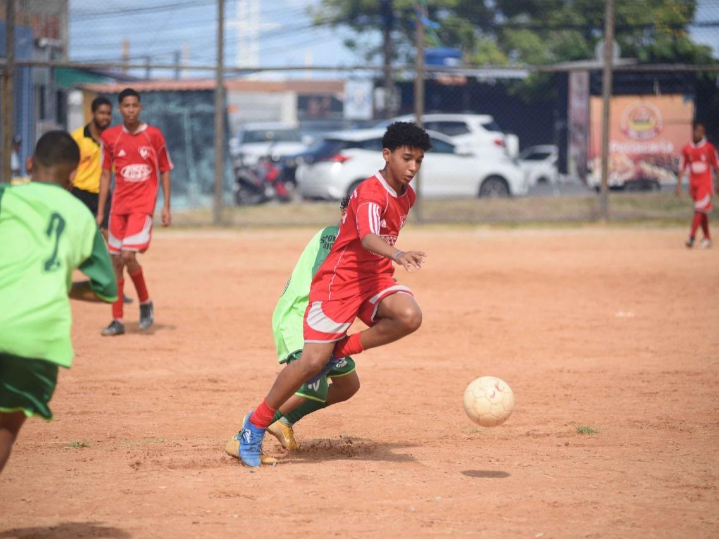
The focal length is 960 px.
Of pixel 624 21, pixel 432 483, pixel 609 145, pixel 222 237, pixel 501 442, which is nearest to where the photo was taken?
pixel 432 483

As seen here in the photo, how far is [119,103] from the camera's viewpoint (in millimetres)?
9218

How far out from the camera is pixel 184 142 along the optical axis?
21.2 metres

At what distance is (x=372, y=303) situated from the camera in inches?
203

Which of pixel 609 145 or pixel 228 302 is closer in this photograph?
pixel 228 302

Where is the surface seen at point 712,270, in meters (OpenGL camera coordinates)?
(4.98, -0.01, -13.63)

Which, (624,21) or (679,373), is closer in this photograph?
(679,373)

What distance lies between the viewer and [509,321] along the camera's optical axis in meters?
10.1

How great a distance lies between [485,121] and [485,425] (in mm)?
19197

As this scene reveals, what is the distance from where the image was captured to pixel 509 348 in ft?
28.8

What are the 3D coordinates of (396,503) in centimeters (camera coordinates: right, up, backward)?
(17, -111, -454)

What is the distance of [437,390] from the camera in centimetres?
724

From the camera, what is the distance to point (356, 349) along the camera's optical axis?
17.0ft

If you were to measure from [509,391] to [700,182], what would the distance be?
1236 centimetres

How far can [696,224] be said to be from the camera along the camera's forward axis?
51.7 ft

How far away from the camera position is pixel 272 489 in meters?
4.77

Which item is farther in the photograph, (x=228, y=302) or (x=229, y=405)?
(x=228, y=302)

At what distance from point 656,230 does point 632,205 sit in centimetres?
260

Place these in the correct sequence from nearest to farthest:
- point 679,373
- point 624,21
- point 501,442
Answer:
point 501,442 < point 679,373 < point 624,21

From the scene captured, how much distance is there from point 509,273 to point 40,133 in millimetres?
10935

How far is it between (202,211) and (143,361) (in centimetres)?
1245

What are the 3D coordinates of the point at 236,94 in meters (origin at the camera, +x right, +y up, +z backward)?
(-7.99, 11.35, -62.26)

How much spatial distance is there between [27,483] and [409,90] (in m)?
30.5
